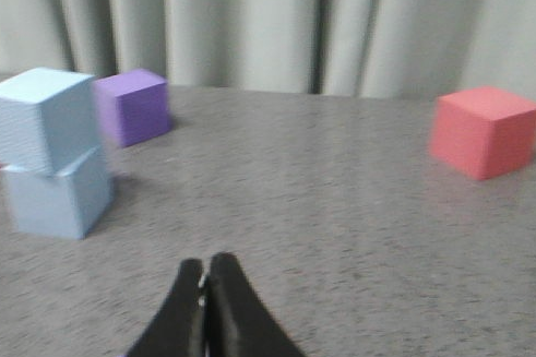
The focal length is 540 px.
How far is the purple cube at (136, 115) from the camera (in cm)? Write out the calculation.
Real size ≈ 7.6 cm
Opposite edges: (125, 73), (143, 140)
Size in pixels = sqrt((143 - 125)^2 + (140 - 73)^2) = 69 px
Distance from the camera = focal length * real size / size in pixels = 540 * 7.6 / 69 = 59.5 cm
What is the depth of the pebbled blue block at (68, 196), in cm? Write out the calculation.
Real size ≈ 8.5 cm
Opposite edges: (10, 208), (112, 188)
Size in pixels = sqrt((112 - 10)^2 + (208 - 188)^2) = 104 px
Distance from the camera = focal length * real size / size in pixels = 540 * 8.5 / 104 = 44.1 cm
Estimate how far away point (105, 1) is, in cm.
75.9
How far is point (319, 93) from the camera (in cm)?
69.4
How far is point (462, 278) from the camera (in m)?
0.373
